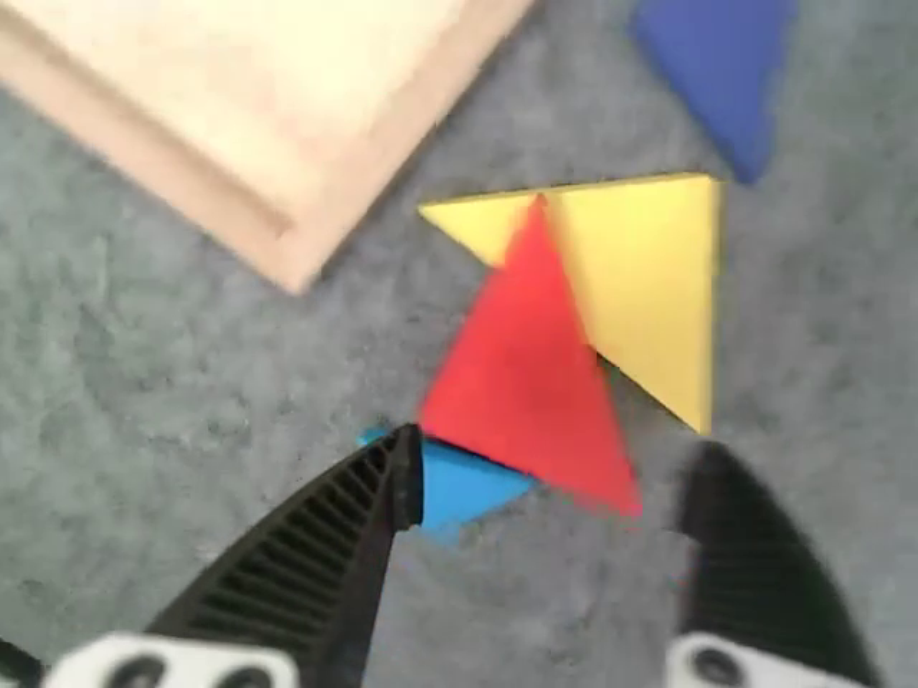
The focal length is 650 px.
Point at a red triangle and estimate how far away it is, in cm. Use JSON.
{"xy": [524, 374], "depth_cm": 16.6}
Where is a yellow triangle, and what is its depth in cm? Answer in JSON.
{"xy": [646, 271], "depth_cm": 16.4}
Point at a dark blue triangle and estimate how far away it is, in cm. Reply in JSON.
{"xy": [717, 50], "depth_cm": 14.8}
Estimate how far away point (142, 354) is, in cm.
16.7
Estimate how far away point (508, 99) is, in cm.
15.4
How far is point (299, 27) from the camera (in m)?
0.144
